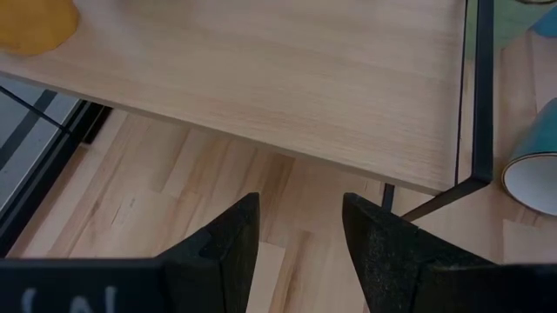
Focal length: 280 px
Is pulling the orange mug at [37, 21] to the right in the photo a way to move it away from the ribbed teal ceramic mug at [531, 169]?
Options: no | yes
no
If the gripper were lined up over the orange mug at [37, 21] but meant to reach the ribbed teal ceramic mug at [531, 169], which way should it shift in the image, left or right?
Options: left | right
right
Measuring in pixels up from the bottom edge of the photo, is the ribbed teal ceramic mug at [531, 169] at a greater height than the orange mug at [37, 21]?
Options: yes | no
no
